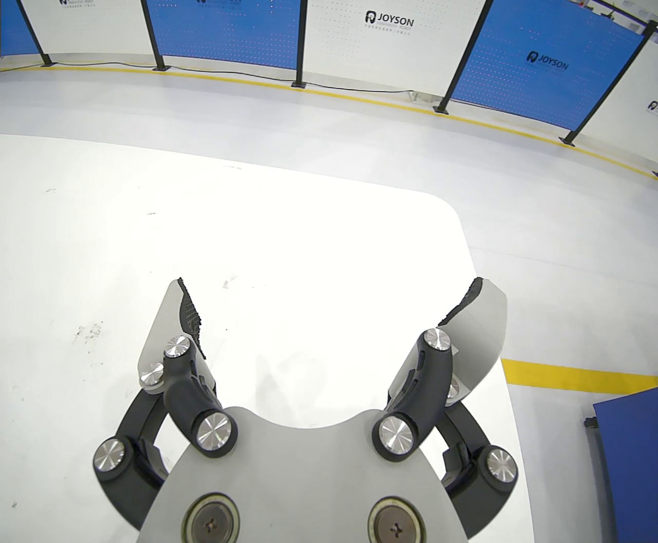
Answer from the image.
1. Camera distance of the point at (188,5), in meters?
1.871 meters
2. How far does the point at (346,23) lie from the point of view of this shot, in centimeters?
186.8 centimeters
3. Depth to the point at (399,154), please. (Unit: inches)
68.1 inches
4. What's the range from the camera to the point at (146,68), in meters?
2.251 meters
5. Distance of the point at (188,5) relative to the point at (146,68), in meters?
0.739 meters
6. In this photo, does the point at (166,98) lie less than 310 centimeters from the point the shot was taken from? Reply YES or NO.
YES
